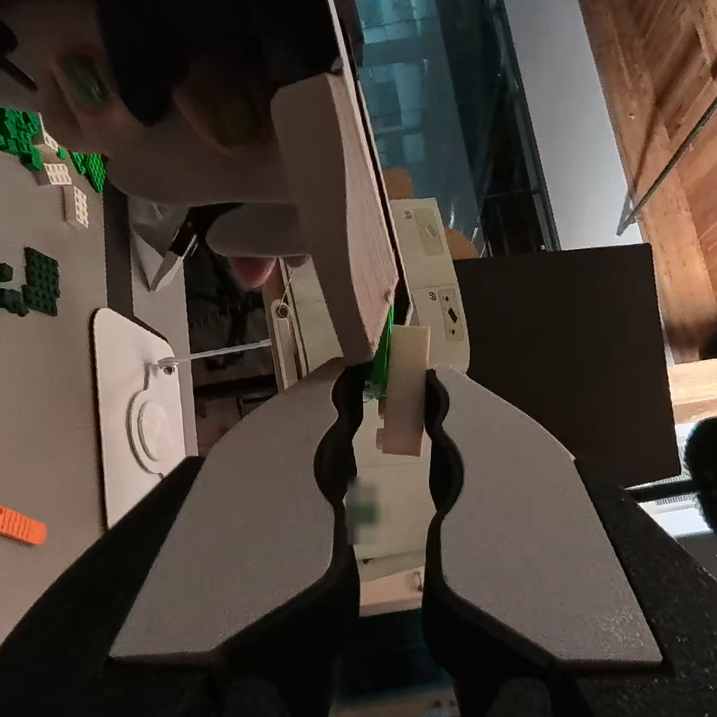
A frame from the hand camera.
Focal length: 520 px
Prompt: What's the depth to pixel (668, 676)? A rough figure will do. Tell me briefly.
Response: Measured from the camera, pixel (668, 676) is 6 centimeters away.

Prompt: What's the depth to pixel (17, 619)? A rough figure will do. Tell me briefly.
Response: Measured from the camera, pixel (17, 619) is 33 centimeters away.

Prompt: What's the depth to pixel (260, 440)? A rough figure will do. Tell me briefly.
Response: Measured from the camera, pixel (260, 440) is 10 centimeters away.

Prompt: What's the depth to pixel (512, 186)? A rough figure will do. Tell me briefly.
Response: Measured from the camera, pixel (512, 186) is 454 centimeters away.

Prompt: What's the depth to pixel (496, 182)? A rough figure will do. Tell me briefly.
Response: Measured from the camera, pixel (496, 182) is 458 centimeters away.

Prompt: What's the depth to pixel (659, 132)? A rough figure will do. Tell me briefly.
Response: Measured from the camera, pixel (659, 132) is 428 centimeters away.

